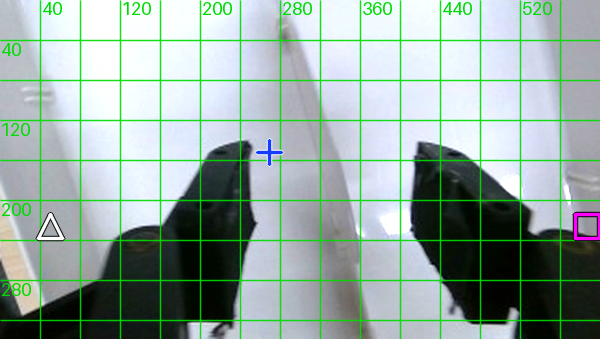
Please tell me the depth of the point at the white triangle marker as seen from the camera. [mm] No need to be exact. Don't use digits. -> Two hundred eight millimetres
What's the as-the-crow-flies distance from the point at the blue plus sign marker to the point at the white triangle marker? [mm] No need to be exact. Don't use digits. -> One hundred twenty-one millimetres
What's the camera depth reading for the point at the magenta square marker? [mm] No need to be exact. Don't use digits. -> Two hundred thirty-two millimetres
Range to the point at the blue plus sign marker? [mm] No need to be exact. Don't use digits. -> Two hundred thirty-two millimetres
